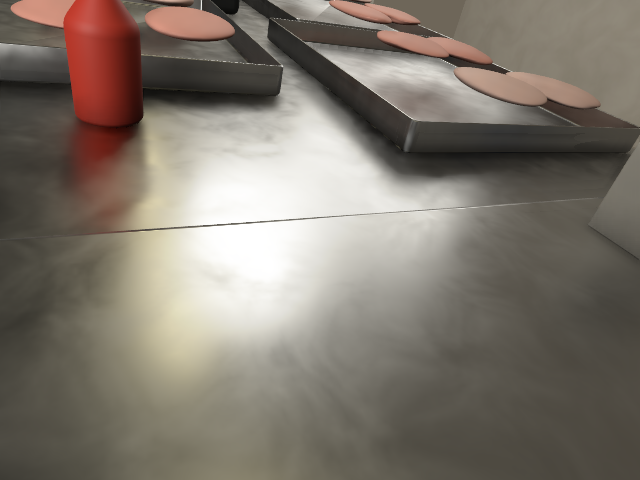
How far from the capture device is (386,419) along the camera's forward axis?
0.714ft

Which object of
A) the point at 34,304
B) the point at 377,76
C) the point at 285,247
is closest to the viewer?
the point at 34,304

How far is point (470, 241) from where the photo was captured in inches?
14.83

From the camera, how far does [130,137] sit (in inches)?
18.33

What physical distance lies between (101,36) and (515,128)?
52.5 cm

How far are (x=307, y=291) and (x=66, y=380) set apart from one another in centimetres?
14.0

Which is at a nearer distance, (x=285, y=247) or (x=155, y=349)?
(x=155, y=349)

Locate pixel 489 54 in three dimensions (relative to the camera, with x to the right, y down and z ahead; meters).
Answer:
(2.166, -2.371, 5.627)

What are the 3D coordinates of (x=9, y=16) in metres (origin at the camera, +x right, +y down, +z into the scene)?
(-0.527, -0.379, 0.747)

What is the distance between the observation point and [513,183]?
55.7cm

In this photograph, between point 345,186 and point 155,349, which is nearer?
point 155,349

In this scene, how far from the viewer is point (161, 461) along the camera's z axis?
0.182m

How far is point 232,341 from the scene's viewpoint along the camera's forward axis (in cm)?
24.0

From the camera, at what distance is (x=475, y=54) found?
0.883 meters

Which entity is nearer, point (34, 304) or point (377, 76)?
point (34, 304)

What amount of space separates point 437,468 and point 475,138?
494 mm

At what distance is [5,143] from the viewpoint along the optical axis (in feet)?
1.339

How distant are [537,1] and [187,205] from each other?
587.8cm

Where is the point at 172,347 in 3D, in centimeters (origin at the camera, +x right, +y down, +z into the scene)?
(-7.7, 5.6, 23.0)

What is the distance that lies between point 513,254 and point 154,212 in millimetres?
301

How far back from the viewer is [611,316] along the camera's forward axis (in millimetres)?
324

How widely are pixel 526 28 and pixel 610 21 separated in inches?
39.29

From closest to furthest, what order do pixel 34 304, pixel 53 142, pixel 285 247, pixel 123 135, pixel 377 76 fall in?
pixel 34 304 → pixel 285 247 → pixel 53 142 → pixel 123 135 → pixel 377 76
